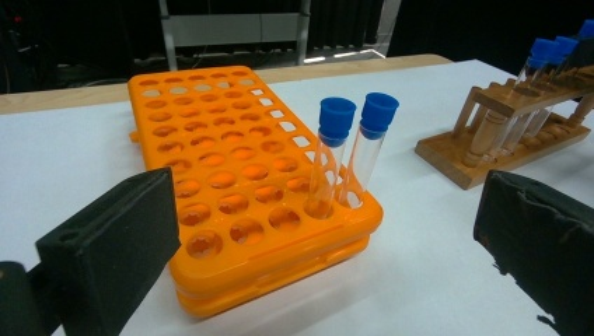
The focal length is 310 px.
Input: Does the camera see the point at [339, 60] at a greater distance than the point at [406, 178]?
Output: Yes.
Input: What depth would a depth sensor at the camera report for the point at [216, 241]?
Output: 0.160 m.
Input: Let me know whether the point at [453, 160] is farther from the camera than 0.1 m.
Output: Yes.
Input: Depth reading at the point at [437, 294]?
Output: 0.198 m.
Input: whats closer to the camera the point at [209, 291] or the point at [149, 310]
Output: The point at [209, 291].
